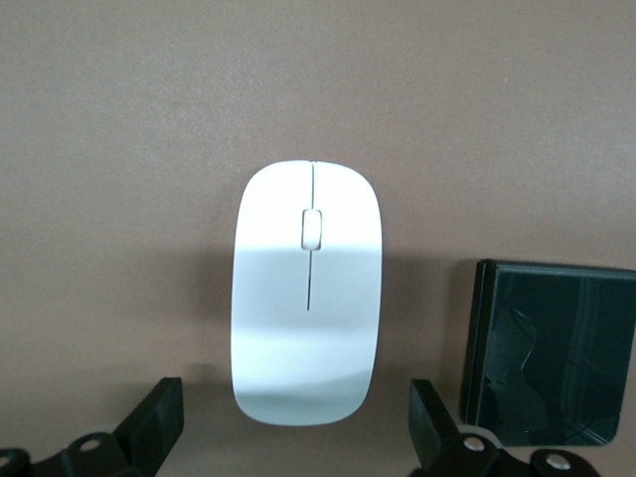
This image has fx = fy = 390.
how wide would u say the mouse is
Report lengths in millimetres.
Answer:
59
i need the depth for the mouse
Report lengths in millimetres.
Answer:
151
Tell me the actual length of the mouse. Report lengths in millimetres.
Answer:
113
